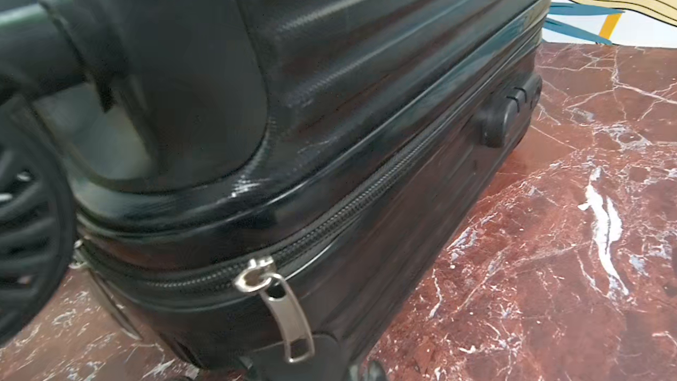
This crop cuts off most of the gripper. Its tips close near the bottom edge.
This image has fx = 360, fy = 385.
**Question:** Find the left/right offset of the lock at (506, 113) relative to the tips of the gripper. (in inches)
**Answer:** Probably 4.0 inches right.

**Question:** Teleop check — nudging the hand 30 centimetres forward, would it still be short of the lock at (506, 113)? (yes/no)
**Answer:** No.

